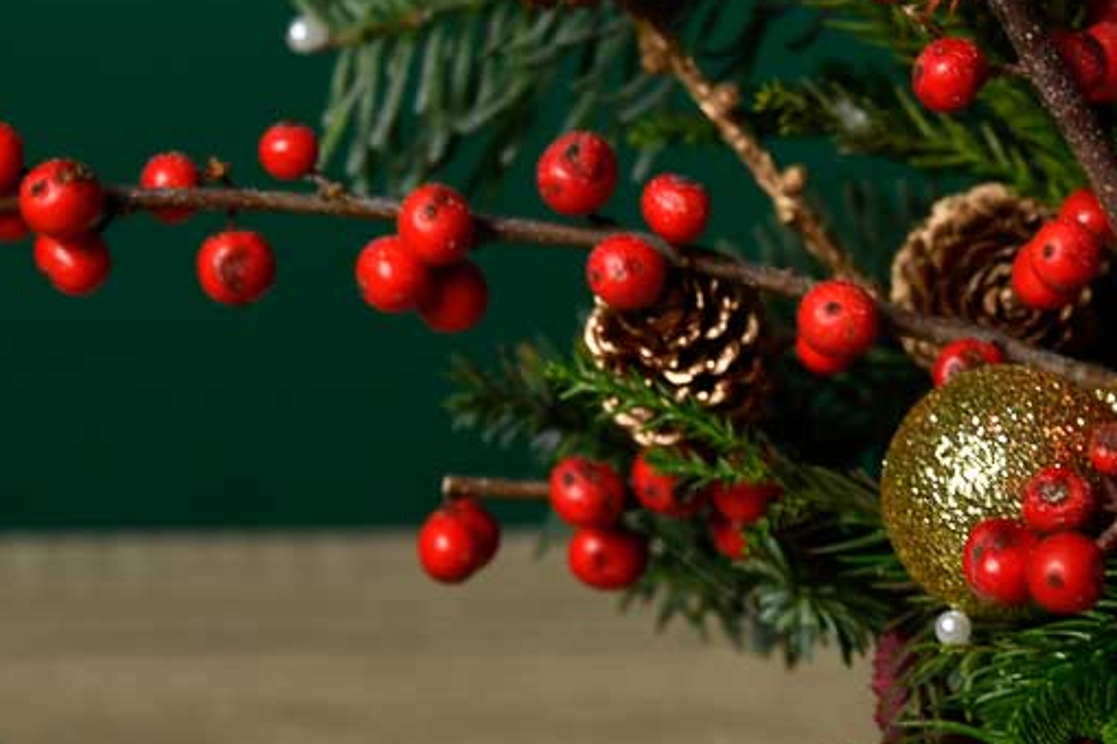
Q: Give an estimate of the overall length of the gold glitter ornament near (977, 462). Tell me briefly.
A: Estimated 32 mm.
